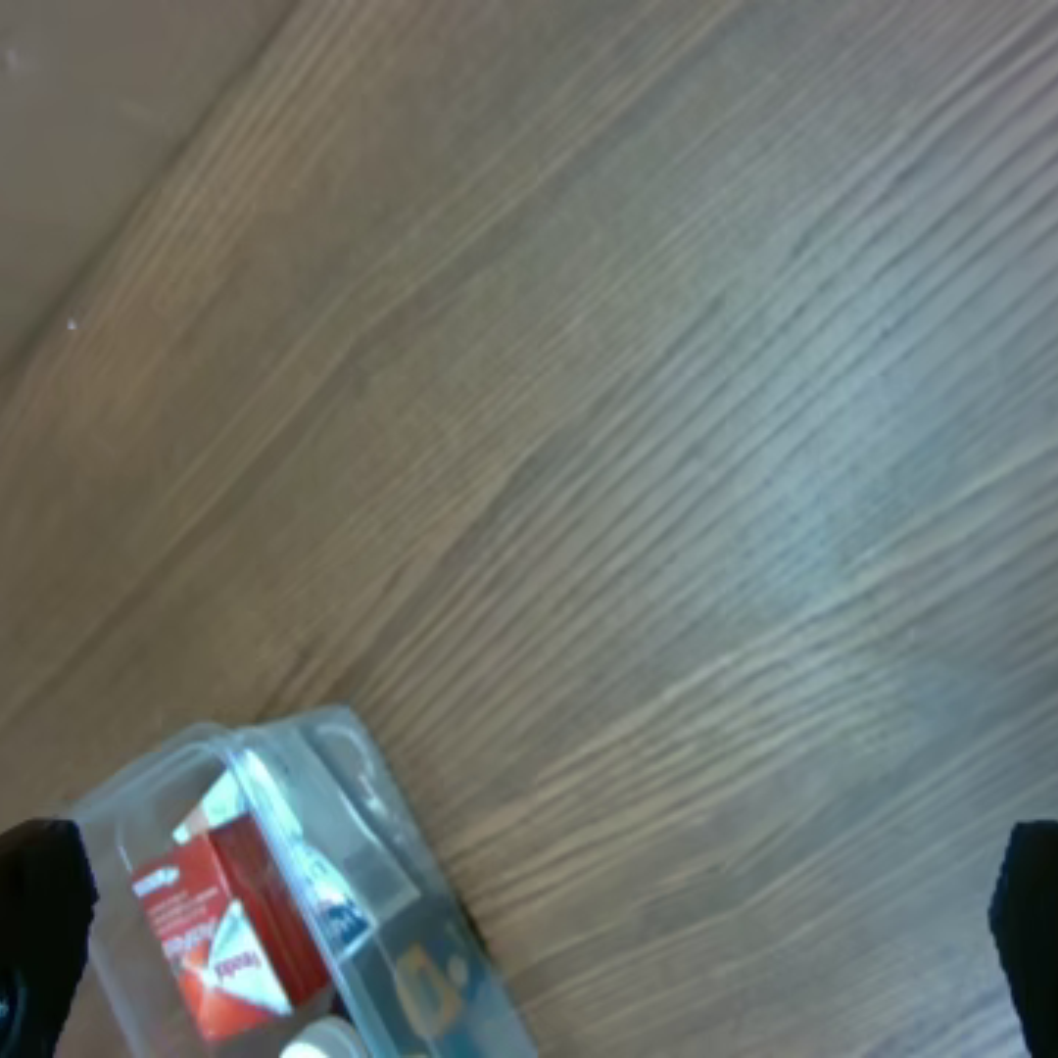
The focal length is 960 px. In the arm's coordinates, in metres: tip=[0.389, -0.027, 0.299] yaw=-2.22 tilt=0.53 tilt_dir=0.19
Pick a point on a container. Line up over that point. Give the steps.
Container: pixel (351, 909)
Spot straight below the gripper: (848, 558)
Gap right in the image ≈ -0.203 m
Gap up in the image ≈ -0.166 m
Image right, in the arm's axes = (cos(yaw), sin(yaw)) = (cos(-2.22), sin(-2.22)) = (-0.605, -0.797)
Image up, in the arm's axes = (-sin(yaw), cos(yaw)) = (0.797, -0.605)
Move = gap right × image right + gap up × image up = -0.203 × (-0.605, -0.797) + (-0.166) × (0.797, -0.605) = (-0.009, 0.262) m
Target = tip + move = (0.389, -0.027) + (-0.009, 0.262) = (0.380, 0.235) m
Distance to move = √((-0.009)² + 0.262²) = 0.262 m
Lined up to begin with (within 0.02 m)? 0.262 ≥ 0.02, so no
